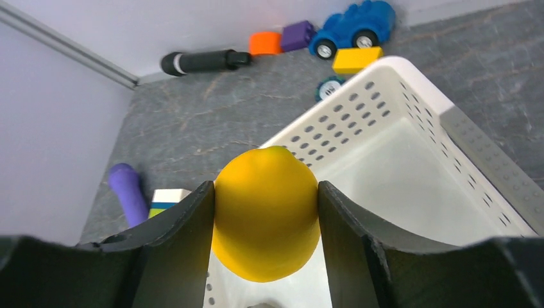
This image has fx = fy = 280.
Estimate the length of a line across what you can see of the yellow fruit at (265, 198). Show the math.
Physical size: about 6.7 cm
Opposite edges: (265, 148), (265, 282)
Size in pixels = 282 - 148 = 134 px
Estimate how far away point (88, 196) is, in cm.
65.5
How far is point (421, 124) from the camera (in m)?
0.225
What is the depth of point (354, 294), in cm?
8.3
